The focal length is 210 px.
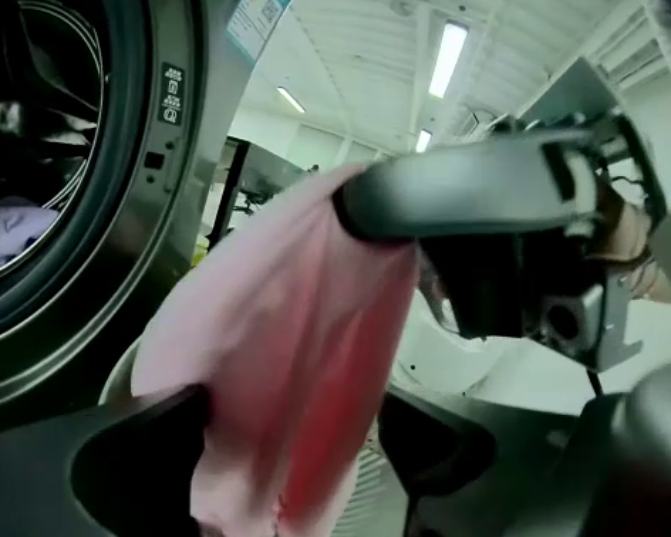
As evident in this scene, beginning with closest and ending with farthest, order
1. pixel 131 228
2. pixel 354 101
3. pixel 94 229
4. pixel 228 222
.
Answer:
pixel 94 229
pixel 131 228
pixel 228 222
pixel 354 101

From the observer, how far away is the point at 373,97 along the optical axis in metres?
3.018

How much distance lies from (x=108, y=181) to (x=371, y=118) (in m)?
4.594

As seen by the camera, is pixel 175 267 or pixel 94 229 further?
pixel 175 267

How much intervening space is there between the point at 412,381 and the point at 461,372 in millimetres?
330

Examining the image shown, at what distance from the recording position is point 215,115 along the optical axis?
18.1 centimetres

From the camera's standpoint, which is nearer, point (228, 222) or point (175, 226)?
point (175, 226)

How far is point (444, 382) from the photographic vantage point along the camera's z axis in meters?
1.286

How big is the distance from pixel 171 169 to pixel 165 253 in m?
0.101

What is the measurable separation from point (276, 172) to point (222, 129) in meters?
0.583

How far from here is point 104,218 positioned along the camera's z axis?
0.129 metres

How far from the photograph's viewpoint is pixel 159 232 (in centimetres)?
18.9

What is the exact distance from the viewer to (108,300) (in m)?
0.156

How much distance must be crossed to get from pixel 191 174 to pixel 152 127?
66 mm

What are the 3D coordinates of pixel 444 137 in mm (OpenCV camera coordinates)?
(1891, -2190, 3260)

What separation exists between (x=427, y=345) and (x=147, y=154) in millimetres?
1577

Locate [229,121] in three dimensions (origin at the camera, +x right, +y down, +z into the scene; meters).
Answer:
(-0.116, -0.176, 0.205)

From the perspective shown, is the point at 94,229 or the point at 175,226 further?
the point at 175,226

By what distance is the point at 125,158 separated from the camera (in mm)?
126

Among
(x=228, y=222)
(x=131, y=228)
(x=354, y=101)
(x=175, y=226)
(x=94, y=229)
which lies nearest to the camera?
(x=94, y=229)

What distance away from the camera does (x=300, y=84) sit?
319.6 cm

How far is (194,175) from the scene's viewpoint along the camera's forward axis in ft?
0.649

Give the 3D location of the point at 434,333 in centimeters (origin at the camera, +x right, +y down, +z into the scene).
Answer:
(65.0, 40.9, 134.3)
